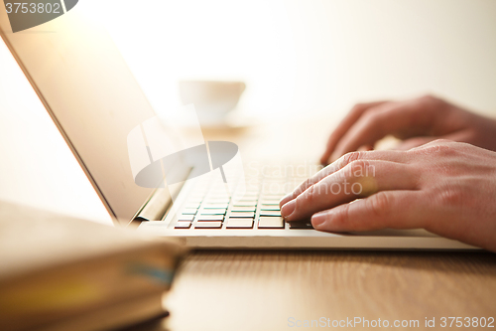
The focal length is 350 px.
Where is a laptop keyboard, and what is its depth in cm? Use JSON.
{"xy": [238, 210], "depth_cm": 22.0}
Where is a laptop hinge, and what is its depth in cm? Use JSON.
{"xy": [159, 203], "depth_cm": 23.5}
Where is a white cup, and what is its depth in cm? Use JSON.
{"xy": [211, 98], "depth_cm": 50.3}
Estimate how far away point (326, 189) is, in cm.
20.5
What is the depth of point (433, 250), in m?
0.185
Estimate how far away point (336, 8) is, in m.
0.703
